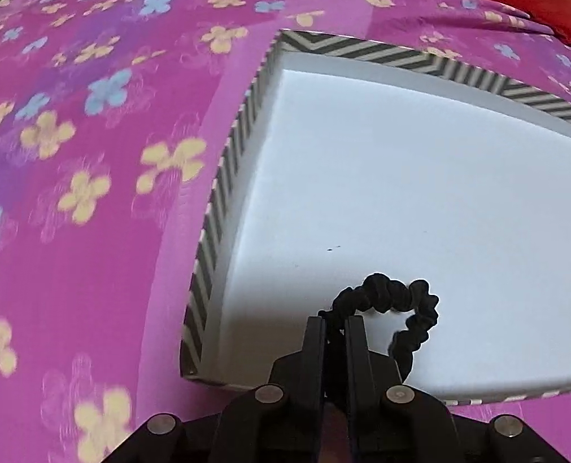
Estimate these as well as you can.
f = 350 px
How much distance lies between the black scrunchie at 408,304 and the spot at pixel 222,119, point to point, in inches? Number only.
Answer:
6.4
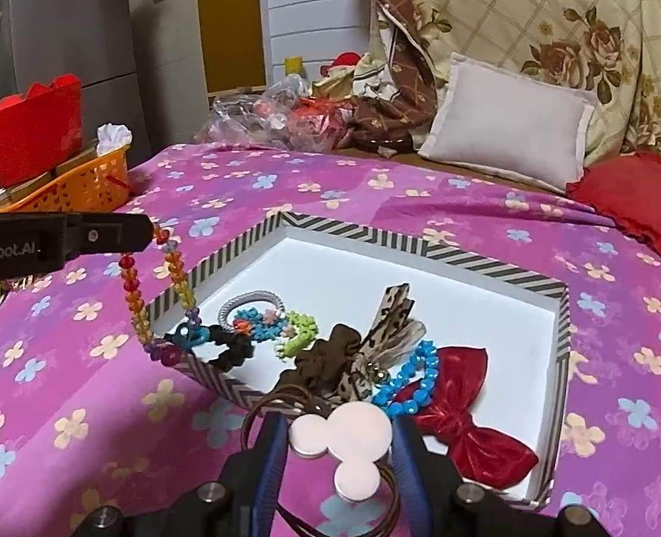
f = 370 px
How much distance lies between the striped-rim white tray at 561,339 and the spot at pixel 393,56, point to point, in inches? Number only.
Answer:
35.0
